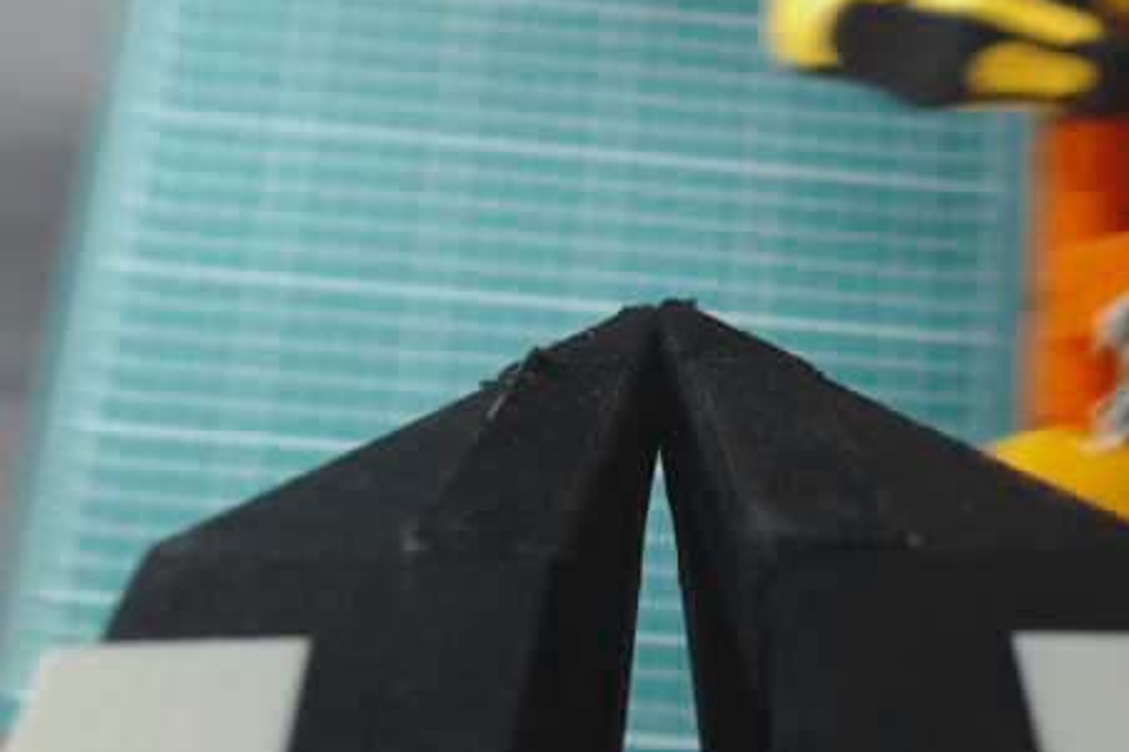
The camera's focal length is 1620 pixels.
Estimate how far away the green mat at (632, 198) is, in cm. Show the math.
Real size ≈ 28.5 cm
Endpoints: (85, 183), (1021, 209)
Apparent size = √((1021 − 85)² + (209 − 183)²) = 936 px
Distance from the camera = focal length × real size / apparent size = 1620 × 28.5 / 936 = 49.3 cm
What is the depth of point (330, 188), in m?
0.480
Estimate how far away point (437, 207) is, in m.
0.482
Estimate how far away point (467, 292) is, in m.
0.479
